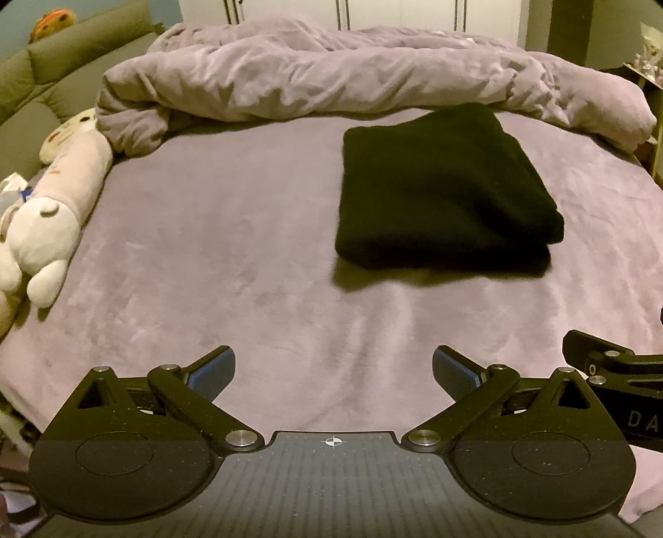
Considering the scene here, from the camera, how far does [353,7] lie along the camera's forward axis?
1521 mm

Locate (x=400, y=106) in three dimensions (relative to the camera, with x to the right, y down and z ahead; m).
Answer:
(0.155, -0.386, 0.629)

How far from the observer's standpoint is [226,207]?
18.07 inches

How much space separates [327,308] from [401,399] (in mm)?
123

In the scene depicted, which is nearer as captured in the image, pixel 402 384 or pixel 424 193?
pixel 402 384

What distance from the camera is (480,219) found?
30.7 cm

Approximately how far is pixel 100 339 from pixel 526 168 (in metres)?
0.611

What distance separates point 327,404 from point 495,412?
0.692ft

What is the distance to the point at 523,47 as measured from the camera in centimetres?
147.3

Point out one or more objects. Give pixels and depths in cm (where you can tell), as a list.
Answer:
- crumpled mauve duvet (331,78): 59.2 cm
- mauve plush bed sheet (232,248): 39.9 cm
- folded black knit garment (443,190): 31.6 cm
- padded olive-green headboard (62,62)

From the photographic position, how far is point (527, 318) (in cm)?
28.7

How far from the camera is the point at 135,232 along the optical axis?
1.469 feet

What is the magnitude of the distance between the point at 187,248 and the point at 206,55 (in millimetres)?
544

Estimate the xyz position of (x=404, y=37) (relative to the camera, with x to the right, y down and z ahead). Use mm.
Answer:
(234, -781, 788)

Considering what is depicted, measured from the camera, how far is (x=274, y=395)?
0.890 ft

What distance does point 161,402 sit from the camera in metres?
0.081

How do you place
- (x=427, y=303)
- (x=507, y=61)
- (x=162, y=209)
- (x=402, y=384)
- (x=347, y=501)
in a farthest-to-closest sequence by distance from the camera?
(x=507, y=61) > (x=162, y=209) > (x=427, y=303) > (x=402, y=384) > (x=347, y=501)

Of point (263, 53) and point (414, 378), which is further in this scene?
point (263, 53)
